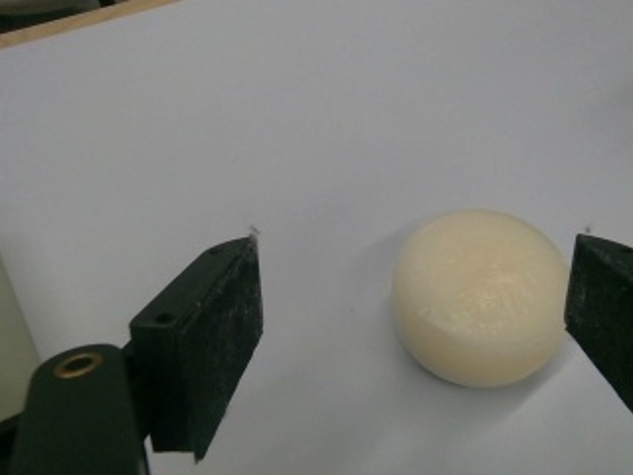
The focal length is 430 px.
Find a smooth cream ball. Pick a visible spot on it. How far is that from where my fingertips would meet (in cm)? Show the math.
Where the fingertips would meet: pixel (406, 266), depth: about 11.4 cm
Smooth cream ball: pixel (481, 270), depth: about 15.2 cm
Forward = object depth - fingertip depth = 15.2 - 11.4 = 3.8 cm
Right of the fingertips: about 3.0 cm
Down from the fingertips: about 0.4 cm
Straight-line distance = sqrt(forward^2 + right^2 + down^2) = sqrt(3.8^2 + 3.0^2 + 0.4^2) = 4.9 cm
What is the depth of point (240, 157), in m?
0.238
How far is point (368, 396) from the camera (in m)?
0.161
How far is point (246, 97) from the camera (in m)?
0.270
